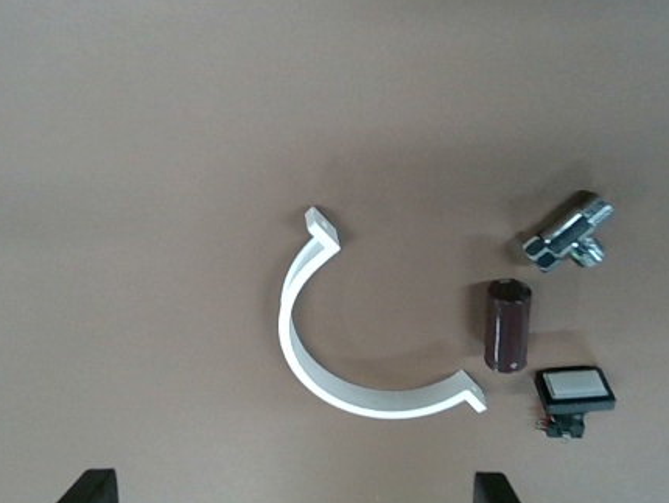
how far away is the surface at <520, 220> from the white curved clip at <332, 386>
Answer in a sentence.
My estimate is 7 in.

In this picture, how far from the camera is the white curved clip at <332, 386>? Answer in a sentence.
It's roughly 17 in from the lens.

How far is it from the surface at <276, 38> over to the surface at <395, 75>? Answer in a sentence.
That's roughly 3 in.

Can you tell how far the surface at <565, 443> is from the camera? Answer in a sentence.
I'd estimate 19 in.

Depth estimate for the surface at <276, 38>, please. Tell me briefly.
Looks like 14 in.

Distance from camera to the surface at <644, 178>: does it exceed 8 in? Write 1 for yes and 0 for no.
1

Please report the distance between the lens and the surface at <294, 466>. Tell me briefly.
Somewhere near 20 in.

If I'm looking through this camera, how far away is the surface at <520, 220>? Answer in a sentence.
I'd say 16 in.

